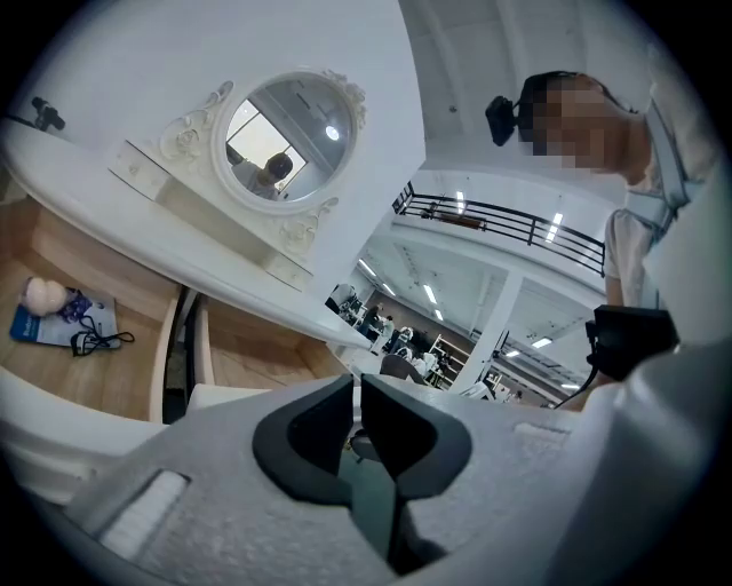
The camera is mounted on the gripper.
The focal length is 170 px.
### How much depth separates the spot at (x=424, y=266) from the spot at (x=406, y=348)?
1.35 m more distance.

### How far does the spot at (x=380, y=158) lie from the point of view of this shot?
Close to 0.78 m.

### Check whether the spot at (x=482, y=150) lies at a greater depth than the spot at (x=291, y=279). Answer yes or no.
Yes.

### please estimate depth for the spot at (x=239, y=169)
Somewhere near 0.43 m.

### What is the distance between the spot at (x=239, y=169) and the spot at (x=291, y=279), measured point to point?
Looks like 0.43 m.

